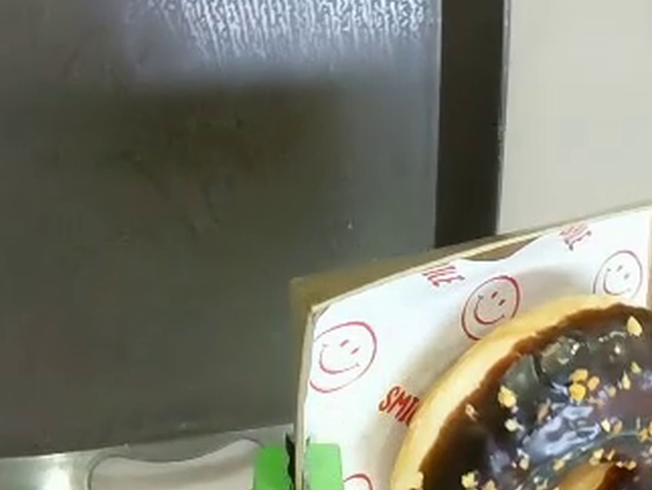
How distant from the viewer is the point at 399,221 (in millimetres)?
322

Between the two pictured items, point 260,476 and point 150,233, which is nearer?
point 260,476

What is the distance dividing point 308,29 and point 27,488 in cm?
24.0

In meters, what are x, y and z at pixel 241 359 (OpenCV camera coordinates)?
(-0.038, 0.052, 0.327)

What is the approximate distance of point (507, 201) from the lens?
0.340 metres

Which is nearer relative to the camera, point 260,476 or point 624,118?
point 260,476

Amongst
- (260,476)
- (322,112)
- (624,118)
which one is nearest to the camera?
(260,476)

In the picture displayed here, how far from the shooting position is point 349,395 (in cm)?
15.3

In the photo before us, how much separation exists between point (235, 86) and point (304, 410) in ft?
0.553

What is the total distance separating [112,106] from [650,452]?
22.2cm

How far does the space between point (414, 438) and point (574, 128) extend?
226mm

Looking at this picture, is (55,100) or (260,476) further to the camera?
(55,100)

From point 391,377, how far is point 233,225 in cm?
16.1

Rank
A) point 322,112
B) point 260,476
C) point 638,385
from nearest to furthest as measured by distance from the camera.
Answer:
point 260,476 < point 638,385 < point 322,112

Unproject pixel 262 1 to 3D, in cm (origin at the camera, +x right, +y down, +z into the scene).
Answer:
(-2.5, -9.5, 27.4)

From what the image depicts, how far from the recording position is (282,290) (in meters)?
0.320

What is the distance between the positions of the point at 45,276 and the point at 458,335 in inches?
7.66

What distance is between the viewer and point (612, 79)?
33.3 centimetres

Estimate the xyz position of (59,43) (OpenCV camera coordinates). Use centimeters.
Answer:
(-10.1, -7.7, 25.9)

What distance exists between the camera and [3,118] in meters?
0.263

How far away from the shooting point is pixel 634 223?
0.574ft

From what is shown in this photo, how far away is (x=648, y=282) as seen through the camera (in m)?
0.186

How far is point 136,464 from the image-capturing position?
328mm
